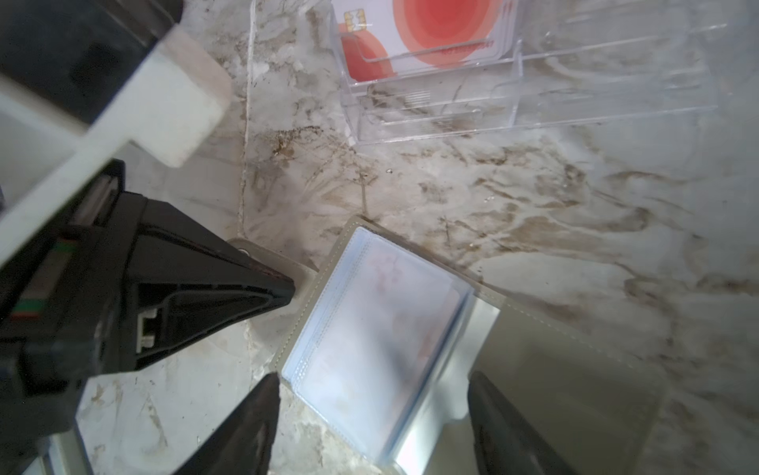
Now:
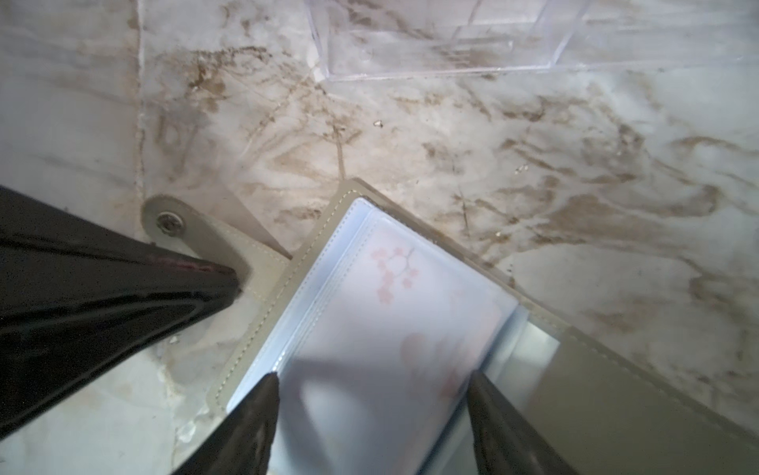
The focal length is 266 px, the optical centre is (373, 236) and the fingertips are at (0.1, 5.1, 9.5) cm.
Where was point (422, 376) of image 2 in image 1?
[407, 342]
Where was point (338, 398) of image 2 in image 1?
[353, 358]
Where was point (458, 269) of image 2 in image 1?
[436, 266]
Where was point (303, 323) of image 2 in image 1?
[328, 309]
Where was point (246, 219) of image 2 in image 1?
[301, 236]
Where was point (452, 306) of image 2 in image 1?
[425, 293]
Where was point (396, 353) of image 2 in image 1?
[390, 327]
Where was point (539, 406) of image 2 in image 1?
[486, 356]
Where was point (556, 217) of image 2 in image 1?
[515, 232]
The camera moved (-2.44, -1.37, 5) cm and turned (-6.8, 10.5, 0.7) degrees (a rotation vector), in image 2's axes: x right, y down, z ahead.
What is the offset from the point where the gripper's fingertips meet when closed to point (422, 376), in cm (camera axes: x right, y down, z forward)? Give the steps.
In image 1: (407, 342)
Lens distortion: small
Corrected for the turn = (407, 342) rotated by (6.8, -10.5, -0.7) degrees = (359, 306)
Disparity in y = 306 - 376 = -70 px
Pixels from centre = 306 - 236 = 70 px
Depth = (focal length * move down - pixels from centre * move ahead) / disparity = (266 * (-1.37) - 70 * 5) / (-70) = (-364.42 - 350) / (-70) = -714.42 / (-70) = 10.2 cm
Right of the camera ≈ 1.9 cm
Down from the camera ≈ 5.0 cm
Offset = (right, down, depth) - fingertips = (1.9, 5.0, 10.2) - (0.1, 5.1, 9.5) = (1.8, -0.1, 0.7) cm
Between the fingers? maybe
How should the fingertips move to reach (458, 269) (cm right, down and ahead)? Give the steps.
In image 1: (436, 266)
Lens distortion: small
Corrected for the turn = (436, 266) rotated by (6.8, -10.5, -0.7) degrees = (386, 233)
Disparity in x = 386 - 458 = -72 px
Pixels from centre = 386 - 373 = 13 px
Depth = (focal length * move right - pixels from centre * move ahead) / disparity = (266 * (-2.44) - 13 * 5) / (-72) = (-649.04 - 65) / (-72) = -714.04 / (-72) = 9.9 cm
Right of the camera = (x - centre x) * depth / focal length = (458 - 373) * 9.9 / 266 = 3.2 cm
Down from the camera = (y - centre y) * depth / focal length = (269 - 236) * 9.9 / 266 = 1.2 cm
Offset = (right, down, depth) - fingertips = (3.2, 1.2, 9.9) - (0.1, 5.1, 9.5) = (3.1, -3.9, 0.4) cm
Between the fingers? no
